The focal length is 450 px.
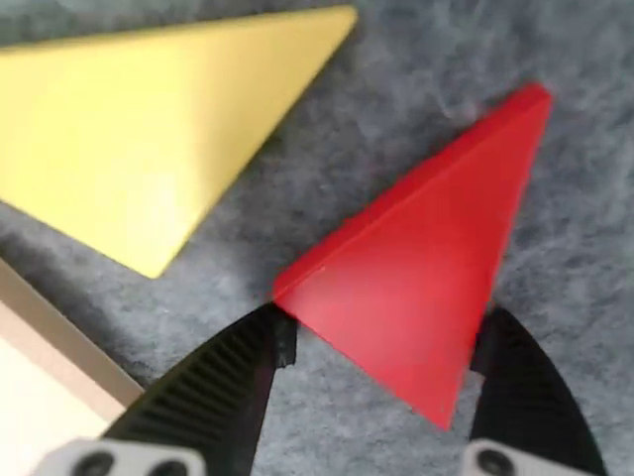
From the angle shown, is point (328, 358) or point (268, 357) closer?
point (268, 357)

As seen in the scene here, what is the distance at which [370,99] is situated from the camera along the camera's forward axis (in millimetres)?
86

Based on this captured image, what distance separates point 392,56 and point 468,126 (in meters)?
0.021

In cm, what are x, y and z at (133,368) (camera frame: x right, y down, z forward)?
(-5.3, 4.0, 13.4)

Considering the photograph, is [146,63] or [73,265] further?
[73,265]

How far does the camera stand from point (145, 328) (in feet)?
0.409

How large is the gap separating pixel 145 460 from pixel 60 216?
52mm

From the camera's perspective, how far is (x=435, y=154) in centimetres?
9.2

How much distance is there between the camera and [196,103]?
8.0 centimetres

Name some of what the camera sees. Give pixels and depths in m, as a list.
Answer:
- red triangle [425,248]: 0.095 m

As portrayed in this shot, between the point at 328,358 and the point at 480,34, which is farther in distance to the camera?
the point at 328,358

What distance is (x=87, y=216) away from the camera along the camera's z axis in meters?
0.094

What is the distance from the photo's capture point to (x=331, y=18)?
0.238 ft

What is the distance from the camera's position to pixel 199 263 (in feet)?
0.363

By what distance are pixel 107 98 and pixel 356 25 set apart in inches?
1.80

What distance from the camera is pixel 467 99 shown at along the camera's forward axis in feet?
0.280

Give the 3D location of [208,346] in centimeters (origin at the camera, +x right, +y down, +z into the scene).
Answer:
(-2.3, 2.5, 10.0)

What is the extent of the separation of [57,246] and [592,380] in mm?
150
